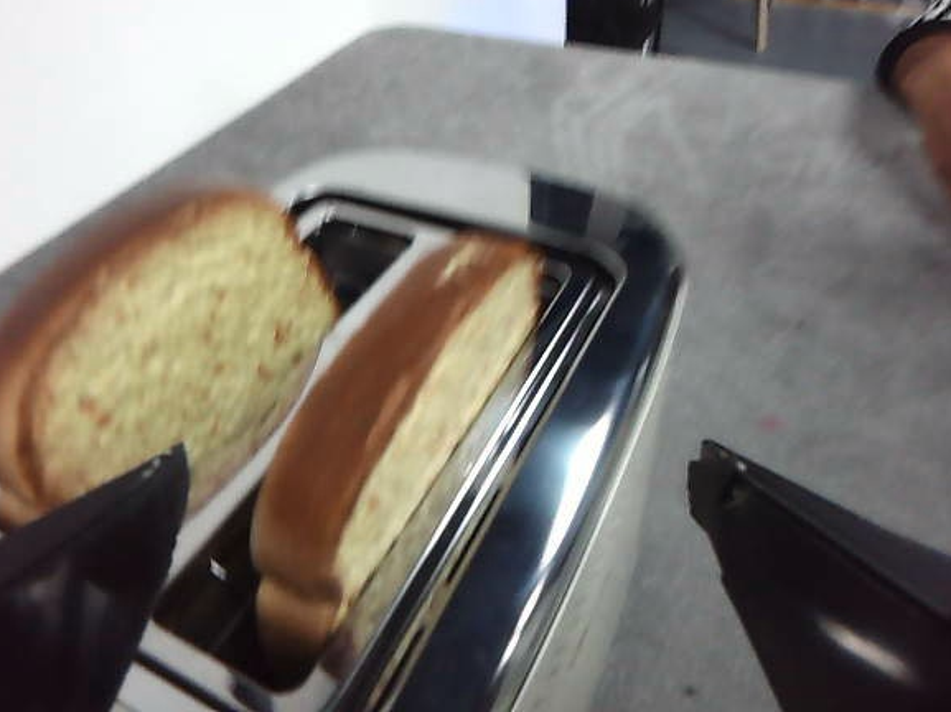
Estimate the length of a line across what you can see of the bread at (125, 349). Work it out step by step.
Physical size: about 6.5 cm
Opposite edges: (47, 271), (240, 464)
Size in pixels = sqrt((240 - 47)^2 + (464 - 271)^2) = 273 px
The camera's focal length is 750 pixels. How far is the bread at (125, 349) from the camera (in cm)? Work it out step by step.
Depth = focal length * physical size / size in pixels = 750 * 6.5 / 273 = 17.9 cm
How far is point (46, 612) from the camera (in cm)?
9.0
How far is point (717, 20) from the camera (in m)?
3.136
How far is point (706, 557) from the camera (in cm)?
35.3
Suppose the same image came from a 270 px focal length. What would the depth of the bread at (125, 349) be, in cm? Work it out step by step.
Depth = focal length * physical size / size in pixels = 270 * 6.5 / 273 = 6.4 cm
